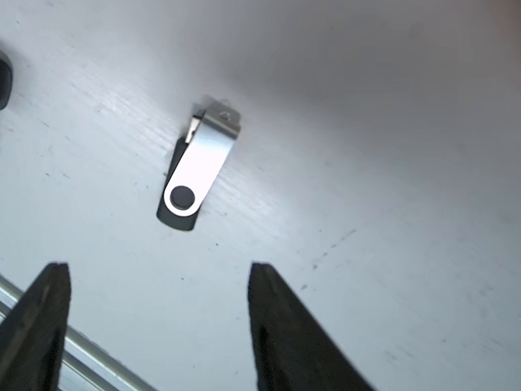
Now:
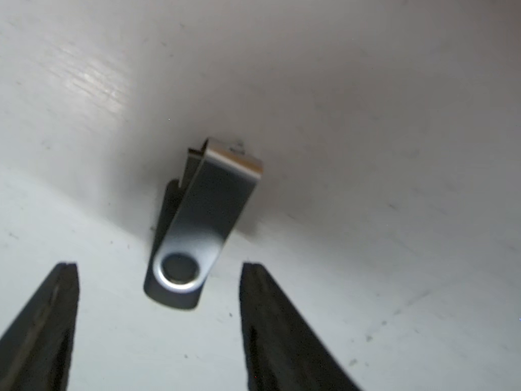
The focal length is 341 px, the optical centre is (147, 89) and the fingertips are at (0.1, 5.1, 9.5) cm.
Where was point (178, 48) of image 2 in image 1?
[189, 48]
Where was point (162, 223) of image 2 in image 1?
[171, 168]
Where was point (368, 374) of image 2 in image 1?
[315, 297]
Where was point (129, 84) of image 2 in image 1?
[157, 70]
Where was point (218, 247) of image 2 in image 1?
[209, 184]
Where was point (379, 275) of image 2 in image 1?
[320, 215]
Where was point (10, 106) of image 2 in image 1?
[76, 81]
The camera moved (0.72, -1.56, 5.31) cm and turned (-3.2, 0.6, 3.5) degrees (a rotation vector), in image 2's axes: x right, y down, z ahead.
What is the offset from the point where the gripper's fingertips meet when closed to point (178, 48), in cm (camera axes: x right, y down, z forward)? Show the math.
Match in image 1: (189, 48)
Lens distortion: small
Corrected for the turn = (189, 48) rotated by (3.2, -0.6, -3.5) degrees = (183, 26)
Shift in y = 26 - 48 = -22 px
Pixels from centre = 26 - 89 = -63 px
Depth = (focal length · move down - pixels from centre · move ahead) / shift = (341 · (-1.56) - (-63) · 5.31) / (-22) = (-531.96 - (-334.53)) / (-22) = -197.43 / (-22) = 9.0 cm
Right of the camera = (x - centre x) · depth / focal length = (178 - 147) · 9.0 / 341 = 0.8 cm
Down from the camera = (y - centre y) · depth / focal length = (48 - 89) · 9.0 / 341 = -1.1 cm
From the fingertips = (right, down, depth) - fingertips = (0.8, -1.1, 9.0) - (0.1, 5.1, 9.5) = (0.7, -6.2, -0.5) cm
Between the fingers? no
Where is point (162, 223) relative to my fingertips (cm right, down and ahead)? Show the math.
Match in image 1: (171, 168)
Lens distortion: small
Corrected for the turn = (171, 168) rotated by (3.2, -0.6, -3.5) degrees = (171, 147)
Shift in y = 147 - 223 = -76 px
Pixels from centre = 147 - 89 = 58 px
Depth = (focal length · move down - pixels from centre · move ahead) / shift = (341 · (-1.56) - 58 · 5.31) / (-76) = (-531.96 - 307.98) / (-76) = -839.94 / (-76) = 11.1 cm
Right of the camera ≈ 0.5 cm
Down from the camera ≈ 4.1 cm
From the fingertips = (right, down, depth) - fingertips = (0.5, 4.1, 11.1) - (0.1, 5.1, 9.5) = (0.4, -1.0, 1.6) cm
Between the fingers? no
